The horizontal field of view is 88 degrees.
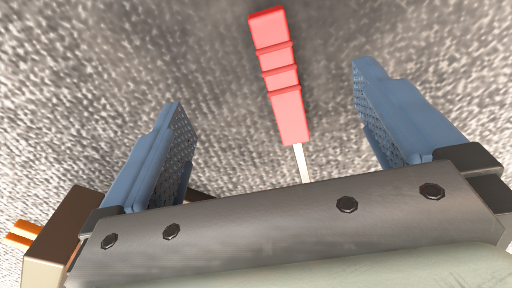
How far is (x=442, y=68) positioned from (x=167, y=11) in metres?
0.19

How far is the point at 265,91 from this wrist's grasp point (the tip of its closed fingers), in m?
0.05

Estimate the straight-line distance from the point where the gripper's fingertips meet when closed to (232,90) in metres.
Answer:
0.05

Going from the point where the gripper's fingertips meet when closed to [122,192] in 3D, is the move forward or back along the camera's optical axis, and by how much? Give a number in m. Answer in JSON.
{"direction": "back", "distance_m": 0.053}

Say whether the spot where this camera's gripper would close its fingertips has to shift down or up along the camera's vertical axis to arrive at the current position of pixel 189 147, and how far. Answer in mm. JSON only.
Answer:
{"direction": "down", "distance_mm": 26}

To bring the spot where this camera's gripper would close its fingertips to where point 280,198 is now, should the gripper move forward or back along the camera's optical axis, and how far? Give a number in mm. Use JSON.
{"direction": "back", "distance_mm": 85}

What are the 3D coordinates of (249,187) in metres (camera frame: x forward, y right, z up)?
(0.261, -0.006, -0.043)

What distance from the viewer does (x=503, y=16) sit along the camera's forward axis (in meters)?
0.16

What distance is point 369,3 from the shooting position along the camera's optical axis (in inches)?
6.24

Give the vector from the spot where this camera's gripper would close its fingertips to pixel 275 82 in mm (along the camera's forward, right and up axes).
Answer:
(27, 7, 18)

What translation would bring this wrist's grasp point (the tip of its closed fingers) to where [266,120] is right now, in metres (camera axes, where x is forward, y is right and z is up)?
(0.059, 0.002, -0.005)

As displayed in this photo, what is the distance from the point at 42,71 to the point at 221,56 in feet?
0.41

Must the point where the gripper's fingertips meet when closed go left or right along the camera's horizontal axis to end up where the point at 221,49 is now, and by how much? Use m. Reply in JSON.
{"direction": "left", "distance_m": 0.029}

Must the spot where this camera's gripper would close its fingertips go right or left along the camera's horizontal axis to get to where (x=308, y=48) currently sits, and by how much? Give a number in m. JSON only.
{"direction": "right", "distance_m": 0.028}

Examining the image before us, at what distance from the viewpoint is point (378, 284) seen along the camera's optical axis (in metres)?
0.05

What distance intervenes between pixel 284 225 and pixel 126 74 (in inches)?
6.82

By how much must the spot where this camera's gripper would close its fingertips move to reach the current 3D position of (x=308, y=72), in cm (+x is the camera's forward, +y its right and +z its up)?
(3.4, 3.0, 2.6)

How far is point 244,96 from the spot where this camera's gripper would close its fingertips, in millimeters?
50

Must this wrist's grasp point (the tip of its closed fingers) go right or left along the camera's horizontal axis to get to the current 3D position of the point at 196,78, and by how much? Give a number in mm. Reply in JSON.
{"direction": "left", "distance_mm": 48}

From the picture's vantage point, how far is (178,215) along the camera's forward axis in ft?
0.23
